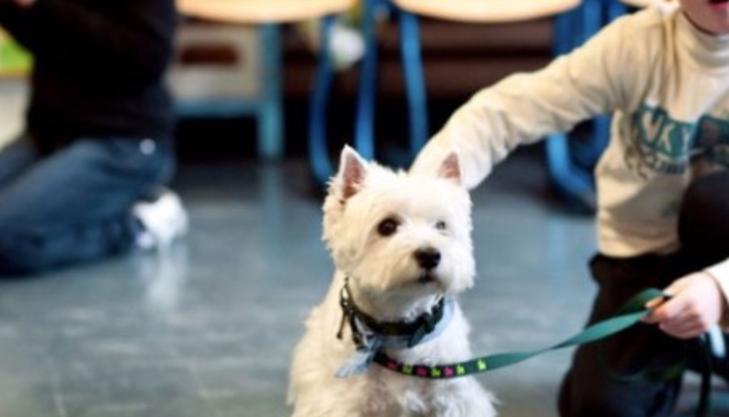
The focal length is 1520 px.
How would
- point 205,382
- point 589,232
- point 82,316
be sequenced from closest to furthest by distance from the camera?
point 205,382, point 82,316, point 589,232

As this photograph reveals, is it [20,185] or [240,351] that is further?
[20,185]

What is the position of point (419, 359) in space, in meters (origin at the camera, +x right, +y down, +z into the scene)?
(0.07, 0.20, 2.00)

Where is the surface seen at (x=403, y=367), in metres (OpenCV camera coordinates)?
(0.05, 0.21, 1.99)

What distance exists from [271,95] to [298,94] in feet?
1.89

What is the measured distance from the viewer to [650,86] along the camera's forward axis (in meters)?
2.40

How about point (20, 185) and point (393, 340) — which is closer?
point (393, 340)

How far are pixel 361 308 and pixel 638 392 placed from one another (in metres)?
0.69

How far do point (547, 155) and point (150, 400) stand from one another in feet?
7.88

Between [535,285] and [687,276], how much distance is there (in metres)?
1.23

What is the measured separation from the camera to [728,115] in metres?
2.37

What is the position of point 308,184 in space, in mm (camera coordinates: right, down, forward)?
(-178, -76, 4795)

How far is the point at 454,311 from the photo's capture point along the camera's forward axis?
80.7 inches

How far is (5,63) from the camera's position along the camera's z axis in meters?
4.78

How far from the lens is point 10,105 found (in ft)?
15.8

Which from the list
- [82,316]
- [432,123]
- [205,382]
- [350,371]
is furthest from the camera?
[432,123]

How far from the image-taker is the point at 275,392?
109 inches

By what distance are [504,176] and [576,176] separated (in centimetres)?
25

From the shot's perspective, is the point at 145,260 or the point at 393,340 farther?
the point at 145,260

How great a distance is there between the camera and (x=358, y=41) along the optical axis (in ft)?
18.8

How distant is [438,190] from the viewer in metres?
1.84

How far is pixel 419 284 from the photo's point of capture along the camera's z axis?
1786 millimetres

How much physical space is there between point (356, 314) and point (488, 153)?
37 cm
